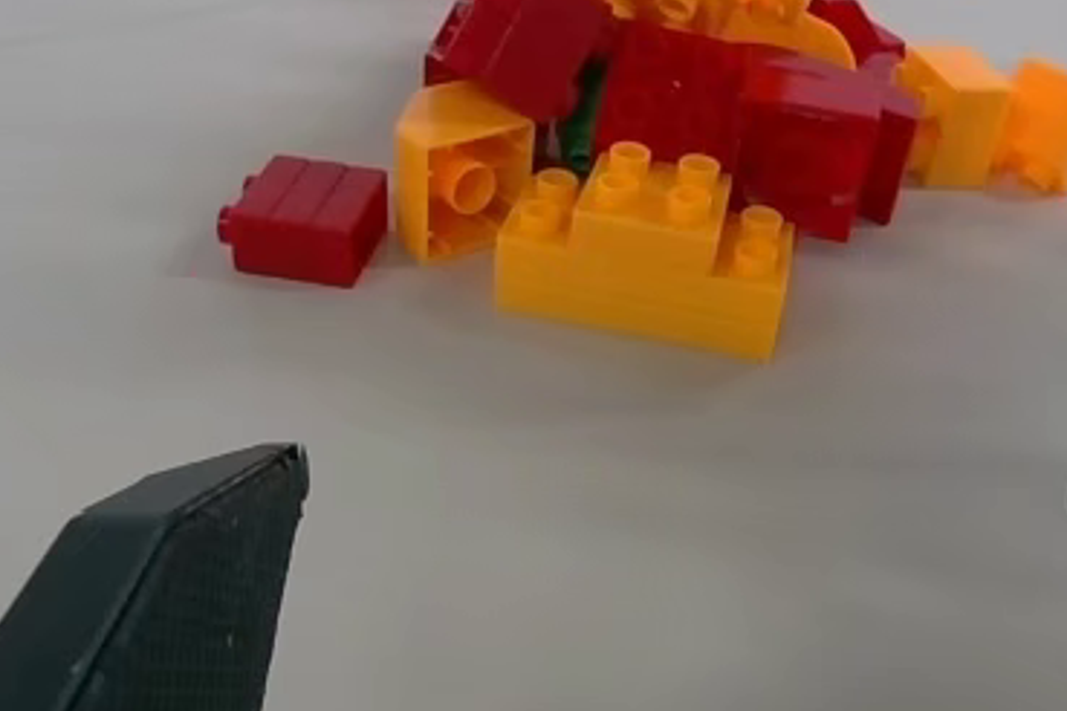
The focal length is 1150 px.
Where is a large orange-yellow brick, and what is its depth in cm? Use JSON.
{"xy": [649, 247], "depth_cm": 23.6}
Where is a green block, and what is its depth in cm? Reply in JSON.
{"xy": [588, 114], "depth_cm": 26.5}
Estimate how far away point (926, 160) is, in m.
0.310
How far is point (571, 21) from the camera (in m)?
0.254
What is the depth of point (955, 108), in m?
0.302
